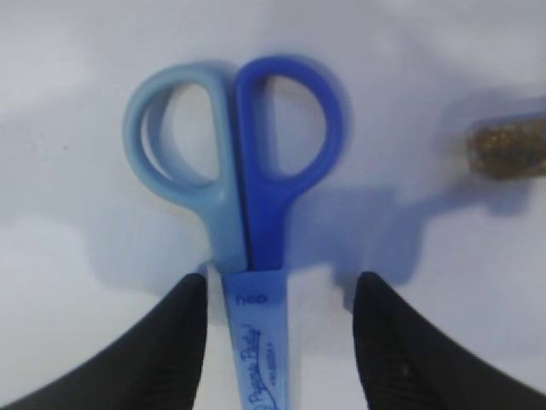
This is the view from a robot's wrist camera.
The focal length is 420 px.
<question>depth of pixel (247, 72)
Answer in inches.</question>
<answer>About 3.9 in</answer>
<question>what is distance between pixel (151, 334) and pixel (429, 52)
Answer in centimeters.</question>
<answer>About 8.9 cm</answer>
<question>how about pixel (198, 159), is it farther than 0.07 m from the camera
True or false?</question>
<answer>True</answer>
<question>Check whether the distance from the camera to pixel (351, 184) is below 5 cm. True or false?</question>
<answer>False</answer>
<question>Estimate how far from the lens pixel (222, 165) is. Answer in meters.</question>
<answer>About 0.106 m</answer>
